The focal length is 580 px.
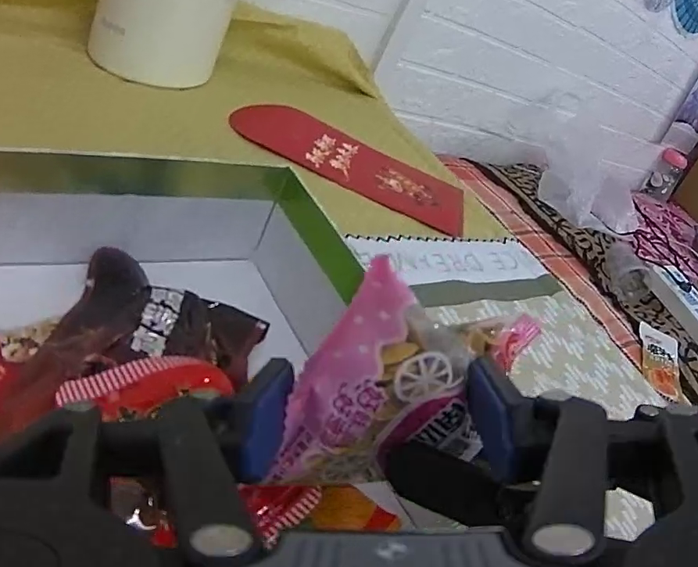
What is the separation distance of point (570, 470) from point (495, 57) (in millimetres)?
842

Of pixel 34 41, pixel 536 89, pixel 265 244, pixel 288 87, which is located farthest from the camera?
pixel 536 89

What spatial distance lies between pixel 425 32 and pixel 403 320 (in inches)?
26.96

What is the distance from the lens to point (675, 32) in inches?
38.00

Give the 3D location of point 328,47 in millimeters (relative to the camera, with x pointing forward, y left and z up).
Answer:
(638, 27, 273)

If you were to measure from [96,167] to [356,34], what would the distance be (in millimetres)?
522

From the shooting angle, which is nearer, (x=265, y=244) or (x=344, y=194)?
(x=265, y=244)

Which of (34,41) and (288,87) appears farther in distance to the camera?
(288,87)

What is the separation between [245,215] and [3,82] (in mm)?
259

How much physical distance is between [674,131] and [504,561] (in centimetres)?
143.9

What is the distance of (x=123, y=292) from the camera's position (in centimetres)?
26.2

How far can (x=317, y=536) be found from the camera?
0.063 m

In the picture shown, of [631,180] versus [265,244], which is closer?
[265,244]

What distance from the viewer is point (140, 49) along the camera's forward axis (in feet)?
1.507

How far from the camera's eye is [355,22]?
672 millimetres

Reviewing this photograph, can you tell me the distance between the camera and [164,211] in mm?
291

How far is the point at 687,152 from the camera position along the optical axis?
4.278 ft

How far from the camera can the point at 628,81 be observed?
1005 millimetres

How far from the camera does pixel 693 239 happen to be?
1055mm

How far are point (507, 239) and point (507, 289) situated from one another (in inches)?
3.11

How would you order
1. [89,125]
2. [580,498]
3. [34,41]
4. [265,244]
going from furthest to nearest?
[34,41] > [89,125] > [265,244] > [580,498]

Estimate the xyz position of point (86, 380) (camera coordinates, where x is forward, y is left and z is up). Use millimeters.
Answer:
(200, 98, -37)

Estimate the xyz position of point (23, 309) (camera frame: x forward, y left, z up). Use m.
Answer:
(0.249, 0.157, -0.015)
